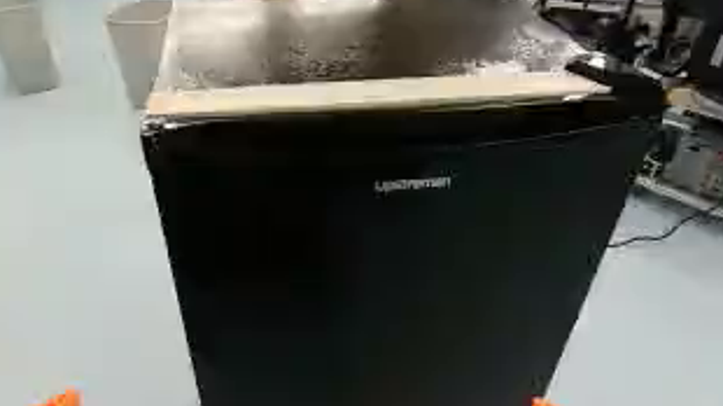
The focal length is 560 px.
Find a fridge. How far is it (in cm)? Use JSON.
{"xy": [390, 176], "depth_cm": 50.7}
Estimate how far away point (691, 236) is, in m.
1.699
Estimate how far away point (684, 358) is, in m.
1.320
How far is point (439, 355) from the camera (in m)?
0.676
